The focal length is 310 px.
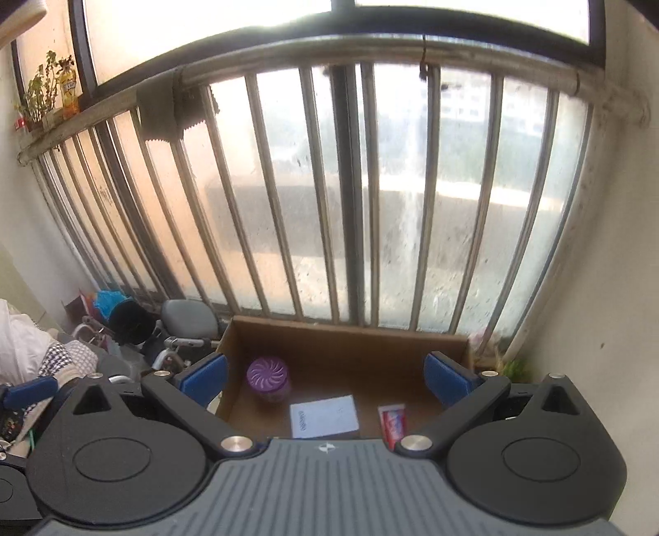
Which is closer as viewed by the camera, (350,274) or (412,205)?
(412,205)

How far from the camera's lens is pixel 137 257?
1.017 m

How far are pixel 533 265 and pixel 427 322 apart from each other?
0.352m

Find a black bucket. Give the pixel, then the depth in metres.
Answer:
[128, 322], 0.946 metres

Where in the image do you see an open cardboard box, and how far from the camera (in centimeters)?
(350, 330), 43.2 centimeters

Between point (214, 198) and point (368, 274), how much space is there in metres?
0.453

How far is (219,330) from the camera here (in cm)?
100.6

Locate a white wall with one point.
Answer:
(610,289)

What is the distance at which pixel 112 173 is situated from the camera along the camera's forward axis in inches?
29.61

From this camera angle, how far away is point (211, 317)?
97.7 cm

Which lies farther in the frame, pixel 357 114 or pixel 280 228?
pixel 280 228

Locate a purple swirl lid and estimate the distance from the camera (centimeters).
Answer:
(267, 373), 46.2 centimeters

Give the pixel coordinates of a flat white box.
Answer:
(323, 414)

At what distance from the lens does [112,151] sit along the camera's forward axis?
696mm

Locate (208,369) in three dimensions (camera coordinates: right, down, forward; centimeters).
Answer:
(-4.5, 3.2, 10.5)

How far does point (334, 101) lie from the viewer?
511mm

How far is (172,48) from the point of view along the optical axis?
53.0 centimetres

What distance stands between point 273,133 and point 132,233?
69.0cm

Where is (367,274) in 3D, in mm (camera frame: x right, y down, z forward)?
(102, -22, 823)

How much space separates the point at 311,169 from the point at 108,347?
878 millimetres

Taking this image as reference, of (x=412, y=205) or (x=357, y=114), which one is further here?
(x=412, y=205)

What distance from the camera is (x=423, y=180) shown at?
57.7cm

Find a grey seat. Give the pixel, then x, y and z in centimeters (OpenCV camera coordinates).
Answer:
(188, 316), at (-43.6, 10.2, 87.6)
